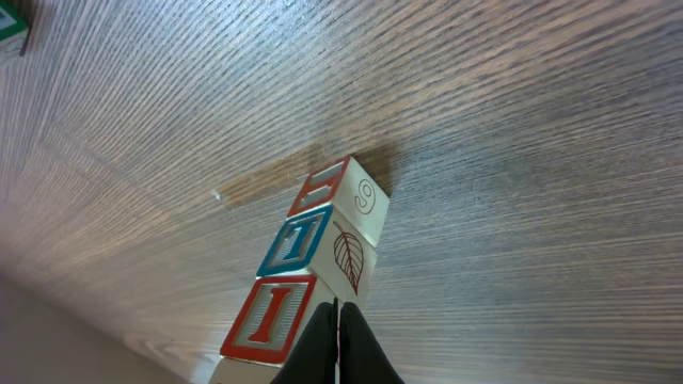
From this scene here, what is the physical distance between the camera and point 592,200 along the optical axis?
13.2 centimetres

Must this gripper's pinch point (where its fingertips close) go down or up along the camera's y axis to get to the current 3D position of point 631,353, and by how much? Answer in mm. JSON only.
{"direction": "down", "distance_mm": 56}

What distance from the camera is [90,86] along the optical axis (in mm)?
177

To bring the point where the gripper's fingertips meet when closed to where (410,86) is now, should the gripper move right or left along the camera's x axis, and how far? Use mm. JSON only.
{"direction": "right", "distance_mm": 26}

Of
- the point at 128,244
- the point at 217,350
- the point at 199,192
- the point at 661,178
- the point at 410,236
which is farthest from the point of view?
the point at 217,350

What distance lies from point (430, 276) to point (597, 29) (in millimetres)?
143

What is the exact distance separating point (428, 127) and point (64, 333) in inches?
32.70

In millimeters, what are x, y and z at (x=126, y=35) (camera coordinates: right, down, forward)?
(-90, -66, 145)

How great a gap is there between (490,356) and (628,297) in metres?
0.113

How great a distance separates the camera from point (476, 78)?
11.3 centimetres

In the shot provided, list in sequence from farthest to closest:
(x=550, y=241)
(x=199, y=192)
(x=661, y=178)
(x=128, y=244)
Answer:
(x=128, y=244) > (x=199, y=192) > (x=550, y=241) > (x=661, y=178)

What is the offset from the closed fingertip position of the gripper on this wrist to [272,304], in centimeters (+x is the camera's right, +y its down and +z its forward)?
(-2.2, 0.3, 2.0)

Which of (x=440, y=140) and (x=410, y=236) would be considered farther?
(x=410, y=236)

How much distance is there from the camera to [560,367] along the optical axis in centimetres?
22.7

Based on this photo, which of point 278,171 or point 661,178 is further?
point 278,171

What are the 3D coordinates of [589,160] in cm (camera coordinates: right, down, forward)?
(8.8, -1.1, 12.1)

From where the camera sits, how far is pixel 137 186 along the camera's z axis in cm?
23.1

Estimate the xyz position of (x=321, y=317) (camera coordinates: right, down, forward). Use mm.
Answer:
(-4, 29, 80)

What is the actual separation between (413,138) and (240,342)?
0.096m

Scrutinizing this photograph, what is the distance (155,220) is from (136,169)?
0.057 metres

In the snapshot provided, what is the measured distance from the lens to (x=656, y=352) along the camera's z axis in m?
0.185

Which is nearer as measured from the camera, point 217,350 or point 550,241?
point 550,241

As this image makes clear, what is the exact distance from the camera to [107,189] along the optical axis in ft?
0.815

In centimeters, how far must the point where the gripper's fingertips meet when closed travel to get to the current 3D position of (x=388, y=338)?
20.6

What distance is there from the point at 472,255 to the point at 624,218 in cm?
6.5

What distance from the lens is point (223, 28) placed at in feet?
0.423

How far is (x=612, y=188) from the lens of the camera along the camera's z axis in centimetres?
12.5
